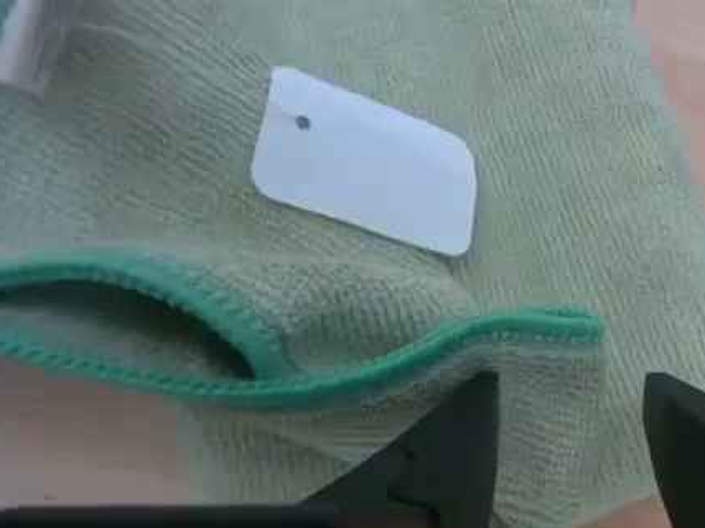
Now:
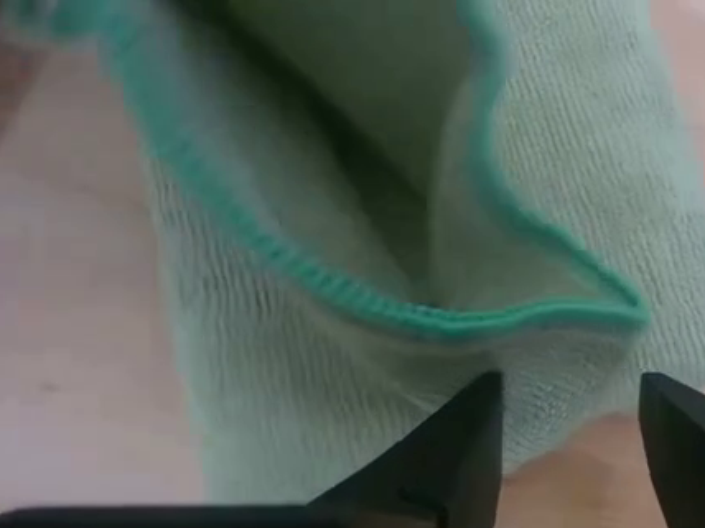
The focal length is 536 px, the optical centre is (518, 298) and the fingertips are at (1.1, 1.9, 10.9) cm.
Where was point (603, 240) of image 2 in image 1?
[626, 322]
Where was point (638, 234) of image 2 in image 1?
[662, 315]
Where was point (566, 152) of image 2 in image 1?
[583, 228]
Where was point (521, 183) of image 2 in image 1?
[537, 260]
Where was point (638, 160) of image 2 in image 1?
[658, 235]
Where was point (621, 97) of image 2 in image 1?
[637, 169]
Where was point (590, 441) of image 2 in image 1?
[612, 518]
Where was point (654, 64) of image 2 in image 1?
[669, 134]
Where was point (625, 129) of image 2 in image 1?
[642, 202]
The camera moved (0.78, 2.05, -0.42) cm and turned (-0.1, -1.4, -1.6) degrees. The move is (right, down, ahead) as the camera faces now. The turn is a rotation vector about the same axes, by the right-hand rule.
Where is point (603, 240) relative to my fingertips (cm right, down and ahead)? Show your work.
In image 1: (626, 322)
Lens distortion: small
With the camera's turn undone = (626, 322) rotated by (0.1, 1.4, 1.6) degrees = (639, 324)
Disparity in y = 324 - 240 = 84 px
Pixels from centre = 324 - 298 = 26 px
Depth = (focal length × move down - pixels from centre × move ahead) / disparity = (536 × 2.05 - 26 × (-0.42)) / 84 = (1098.8 - (-10.92)) / 84 = 1109.72 / 84 = 13.2 cm
Right of the camera = (x - centre x) × depth / focal length = (603 - 518) × 13.2 / 536 = 2.1 cm
Down from the camera = (y - centre y) × depth / focal length = (240 - 298) × 13.2 / 536 = -1.4 cm
Offset = (right, down, depth) - fingertips = (2.1, -1.4, 13.2) - (1.1, 1.9, 10.9) = (1.0, -3.3, 2.3) cm
Between the fingers? no
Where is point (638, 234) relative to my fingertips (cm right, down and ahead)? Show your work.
In image 1: (662, 315)
Lens distortion: small
With the camera's turn undone = (662, 315) rotated by (0.1, 1.4, 1.6) degrees = (676, 318)
Disparity in y = 318 - 234 = 84 px
Pixels from centre = 318 - 298 = 20 px
Depth = (focal length × move down - pixels from centre × move ahead) / disparity = (536 × 2.05 - 20 × (-0.42)) / 84 = (1098.8 - (-8.4)) / 84 = 1107.2 / 84 = 13.2 cm
Right of the camera = (x - centre x) × depth / focal length = (638 - 518) × 13.2 / 536 = 3.0 cm
Down from the camera = (y - centre y) × depth / focal length = (234 - 298) × 13.2 / 536 = -1.6 cm
Offset = (right, down, depth) - fingertips = (3.0, -1.6, 13.2) - (1.1, 1.9, 10.9) = (1.9, -3.5, 2.3) cm
Between the fingers? no
